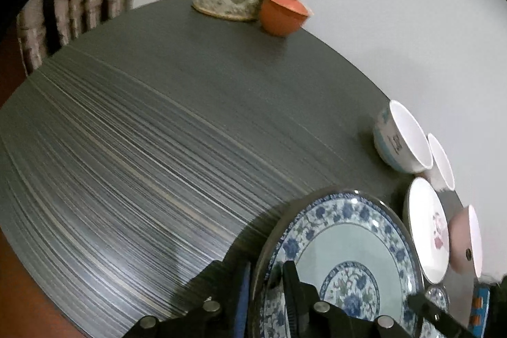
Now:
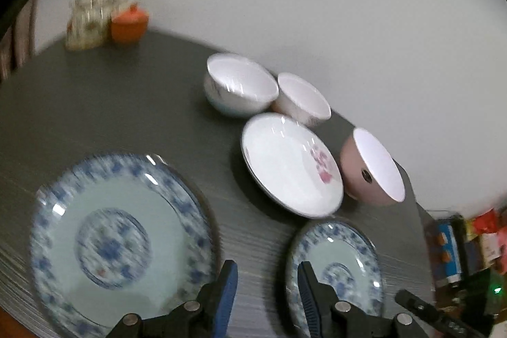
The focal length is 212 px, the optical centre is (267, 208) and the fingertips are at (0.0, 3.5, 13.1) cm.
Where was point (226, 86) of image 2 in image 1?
[409, 146]
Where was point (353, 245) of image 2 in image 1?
[439, 306]
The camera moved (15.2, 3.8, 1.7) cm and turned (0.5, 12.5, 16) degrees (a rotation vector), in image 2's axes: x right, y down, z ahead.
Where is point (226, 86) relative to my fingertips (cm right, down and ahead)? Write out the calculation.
Match in image 1: (409, 146)
Lens distortion: too large to triangulate
Depth by eye ≈ 23.5 cm
Right of the camera ≈ -5.3 cm
Down from the camera ≈ -15.6 cm
Offset = (right, down, depth) − fingertips = (-5.3, -15.6, 23.5) − (0.0, 3.5, 13.1) = (-5.3, -19.1, 10.4) cm
Between the fingers? no
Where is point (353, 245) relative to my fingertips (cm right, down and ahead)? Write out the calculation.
Match in image 1: (439, 306)
Lens distortion: too large to triangulate
Depth by eye ≈ 30.5 cm
Right of the camera ≈ 13.3 cm
Down from the camera ≈ 5.7 cm
Offset = (right, down, depth) − fingertips = (13.3, 5.7, 30.5) − (0.0, 3.5, 13.1) = (13.3, 2.2, 17.4) cm
Between the fingers? no
